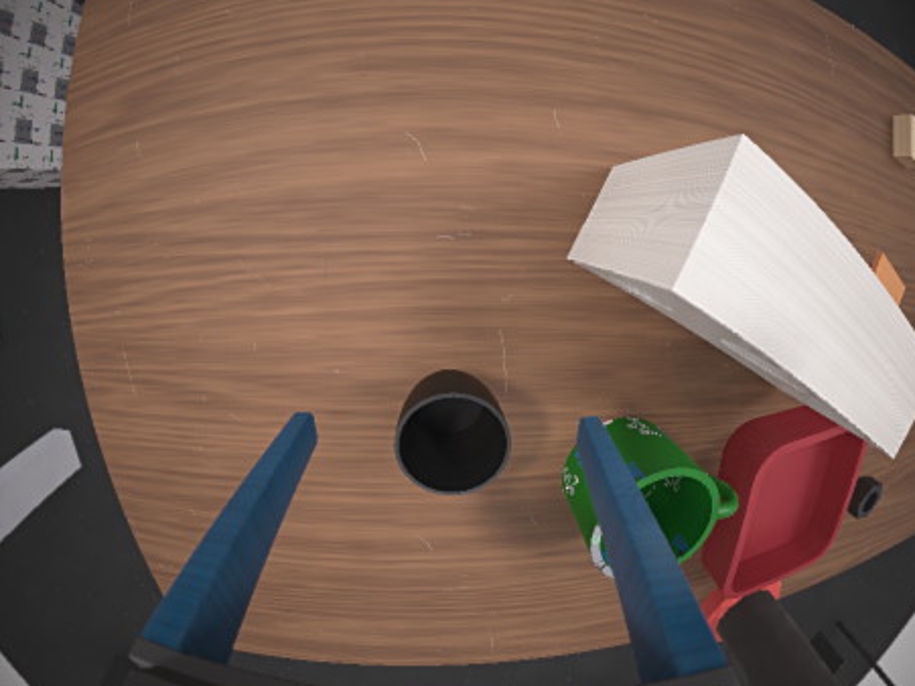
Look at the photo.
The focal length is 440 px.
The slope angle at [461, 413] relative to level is 0 degrees.
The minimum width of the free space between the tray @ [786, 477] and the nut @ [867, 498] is 0.055 m.
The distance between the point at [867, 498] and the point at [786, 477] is 0.140 m.
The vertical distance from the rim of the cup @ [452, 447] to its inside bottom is 0.048 m.
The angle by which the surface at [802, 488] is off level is 0 degrees.
